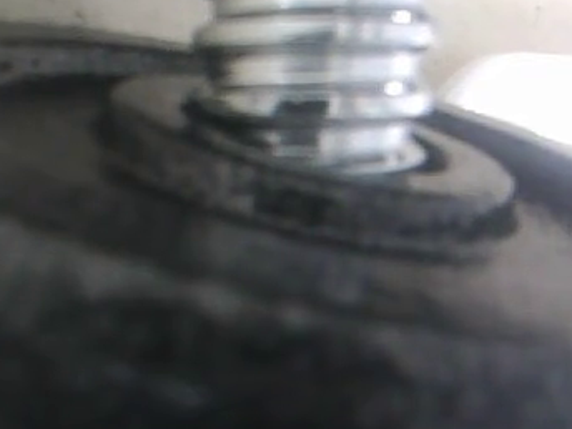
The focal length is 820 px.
The estimated depth of point x=496, y=82 from the camera is 17.2 centimetres.
The picture puts point x=566, y=123 at a depth of 19.1 centimetres.
Point x=449, y=40 is at a depth of 16.2 centimetres.
Measured from the camera, point x=436, y=82 is 16.1 centimetres away.
Between point x=433, y=70 and point x=113, y=9, the greater distance from the camera belongs to point x=433, y=70.
Measured point to point, point x=113, y=9 and point x=566, y=123 are 11.7 centimetres apart.
